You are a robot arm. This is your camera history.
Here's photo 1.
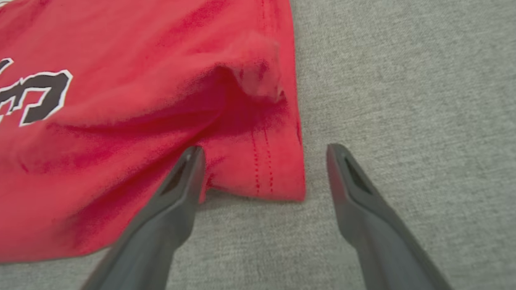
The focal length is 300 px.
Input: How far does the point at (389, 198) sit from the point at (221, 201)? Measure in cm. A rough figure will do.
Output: 7 centimeters
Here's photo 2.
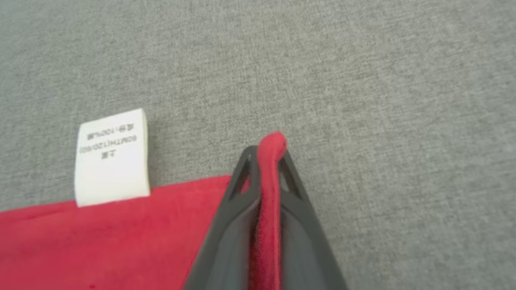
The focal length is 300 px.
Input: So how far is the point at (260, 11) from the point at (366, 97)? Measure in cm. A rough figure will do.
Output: 7 centimeters
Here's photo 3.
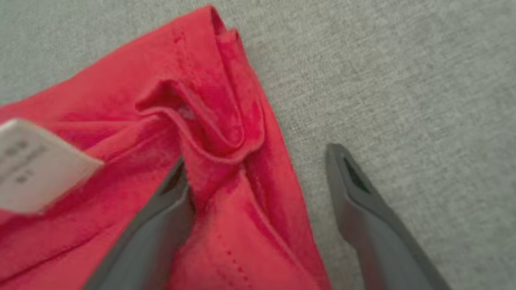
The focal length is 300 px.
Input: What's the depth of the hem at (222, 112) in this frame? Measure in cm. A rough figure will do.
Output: 10 centimeters
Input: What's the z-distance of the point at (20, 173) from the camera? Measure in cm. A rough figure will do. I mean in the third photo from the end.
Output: 15 centimeters
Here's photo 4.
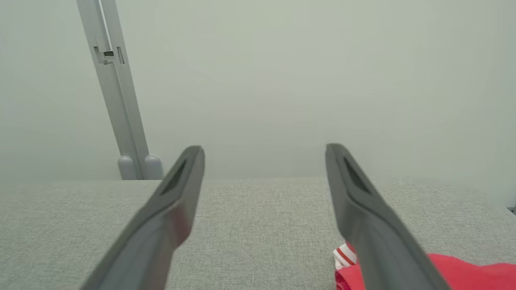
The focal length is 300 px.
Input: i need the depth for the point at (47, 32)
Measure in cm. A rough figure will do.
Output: 61 centimeters
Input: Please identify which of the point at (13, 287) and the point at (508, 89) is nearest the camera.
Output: the point at (13, 287)
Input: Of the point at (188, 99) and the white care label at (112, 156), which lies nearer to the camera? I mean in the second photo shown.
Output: the white care label at (112, 156)
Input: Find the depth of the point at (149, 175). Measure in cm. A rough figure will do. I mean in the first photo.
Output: 14 centimeters
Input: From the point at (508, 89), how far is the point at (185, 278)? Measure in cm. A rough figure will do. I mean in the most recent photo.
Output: 74 centimeters
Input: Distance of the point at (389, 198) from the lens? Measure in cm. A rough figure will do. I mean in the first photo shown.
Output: 11 centimeters
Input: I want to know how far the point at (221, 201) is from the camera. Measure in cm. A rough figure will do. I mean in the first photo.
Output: 13 centimeters
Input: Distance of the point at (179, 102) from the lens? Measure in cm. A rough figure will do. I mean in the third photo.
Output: 10 centimeters
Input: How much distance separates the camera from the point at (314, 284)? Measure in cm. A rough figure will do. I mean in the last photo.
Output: 28 centimeters
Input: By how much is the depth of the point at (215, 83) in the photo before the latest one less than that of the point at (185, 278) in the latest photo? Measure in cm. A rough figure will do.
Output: 19 centimeters
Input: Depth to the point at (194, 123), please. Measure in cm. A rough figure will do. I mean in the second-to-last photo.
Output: 10 centimeters
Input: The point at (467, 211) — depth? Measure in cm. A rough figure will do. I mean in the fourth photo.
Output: 38 centimeters
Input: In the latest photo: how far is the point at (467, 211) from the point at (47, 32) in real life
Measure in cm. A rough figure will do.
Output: 80 centimeters
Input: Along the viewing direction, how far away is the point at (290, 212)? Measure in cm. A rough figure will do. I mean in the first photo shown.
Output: 12 centimeters
